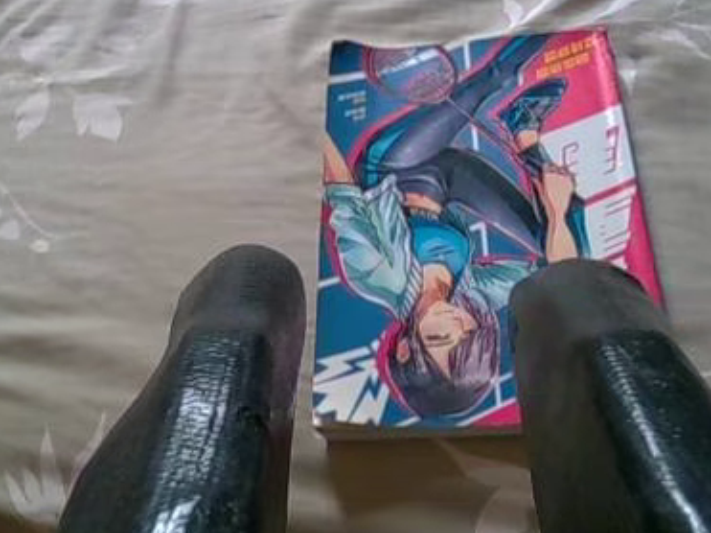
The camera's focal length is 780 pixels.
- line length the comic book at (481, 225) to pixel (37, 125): 0.265 meters
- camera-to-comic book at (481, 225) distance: 0.360 meters
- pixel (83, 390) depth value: 0.360 meters
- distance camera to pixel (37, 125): 0.442 meters
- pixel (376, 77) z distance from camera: 0.413 meters
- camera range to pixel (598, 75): 0.392 meters
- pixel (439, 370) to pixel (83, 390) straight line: 0.167 meters
